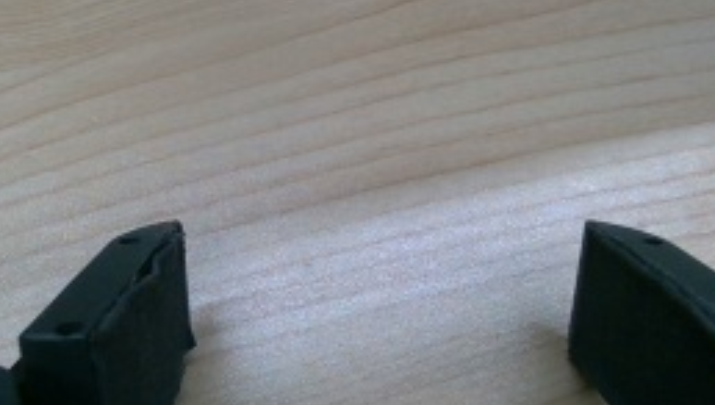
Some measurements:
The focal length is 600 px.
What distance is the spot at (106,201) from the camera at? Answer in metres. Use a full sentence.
The image puts the spot at (106,201) at a depth of 0.116 m.
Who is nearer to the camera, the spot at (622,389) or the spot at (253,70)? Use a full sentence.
Checking the spot at (622,389) against the spot at (253,70), the one with less depth is the spot at (622,389).
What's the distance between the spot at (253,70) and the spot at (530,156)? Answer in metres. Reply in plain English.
Straight-line distance, the spot at (253,70) to the spot at (530,156): 0.064 m.
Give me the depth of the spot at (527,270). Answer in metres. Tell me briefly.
The depth of the spot at (527,270) is 0.114 m.
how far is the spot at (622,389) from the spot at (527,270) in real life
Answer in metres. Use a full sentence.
Taking depth into account, the spot at (527,270) and the spot at (622,389) are 0.035 m apart.
